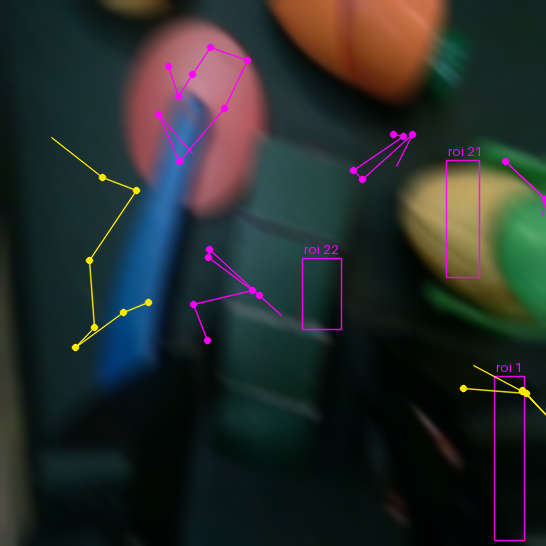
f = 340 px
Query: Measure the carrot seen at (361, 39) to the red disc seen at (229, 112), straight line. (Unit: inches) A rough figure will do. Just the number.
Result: 2
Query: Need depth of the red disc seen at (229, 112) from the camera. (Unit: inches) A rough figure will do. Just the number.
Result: 5
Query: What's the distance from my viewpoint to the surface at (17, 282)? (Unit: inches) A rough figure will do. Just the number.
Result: 6
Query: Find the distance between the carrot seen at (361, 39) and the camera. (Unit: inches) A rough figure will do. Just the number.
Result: 5
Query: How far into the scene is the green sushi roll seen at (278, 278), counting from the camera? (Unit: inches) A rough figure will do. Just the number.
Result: 5
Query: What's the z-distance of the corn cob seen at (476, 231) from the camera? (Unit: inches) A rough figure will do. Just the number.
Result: 4
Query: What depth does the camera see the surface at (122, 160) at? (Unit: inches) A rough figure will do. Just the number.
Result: 6
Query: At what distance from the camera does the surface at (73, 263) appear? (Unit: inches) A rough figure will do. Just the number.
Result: 6
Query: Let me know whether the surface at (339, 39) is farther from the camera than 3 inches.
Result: yes
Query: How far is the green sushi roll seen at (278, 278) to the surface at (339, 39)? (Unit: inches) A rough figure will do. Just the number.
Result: 3
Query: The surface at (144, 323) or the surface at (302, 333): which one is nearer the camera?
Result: surface at (302, 333)
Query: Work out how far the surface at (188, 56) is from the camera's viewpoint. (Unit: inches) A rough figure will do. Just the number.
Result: 5
